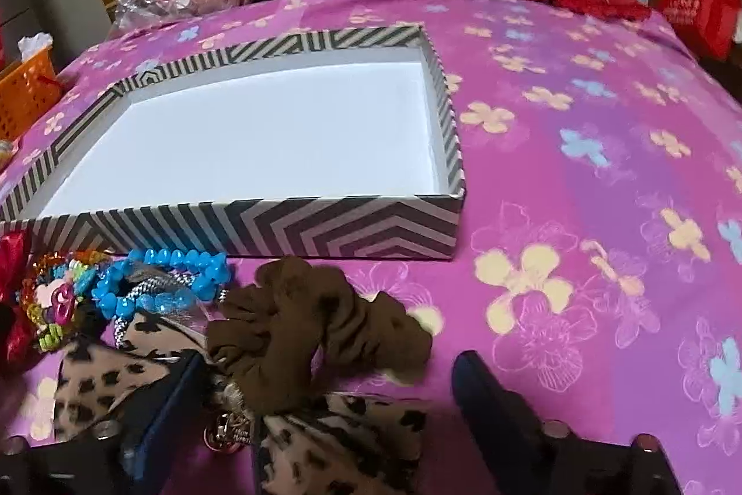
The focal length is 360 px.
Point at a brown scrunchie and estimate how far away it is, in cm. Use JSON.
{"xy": [299, 307], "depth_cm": 10.8}
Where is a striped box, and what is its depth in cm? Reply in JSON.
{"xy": [354, 225], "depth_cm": 14.1}
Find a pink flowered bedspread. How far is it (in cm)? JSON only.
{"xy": [617, 276], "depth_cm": 12.7}
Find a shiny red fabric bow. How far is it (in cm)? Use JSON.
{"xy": [20, 339], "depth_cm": 14.1}
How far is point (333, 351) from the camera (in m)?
0.110
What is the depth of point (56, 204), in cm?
24.6
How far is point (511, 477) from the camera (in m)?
0.065
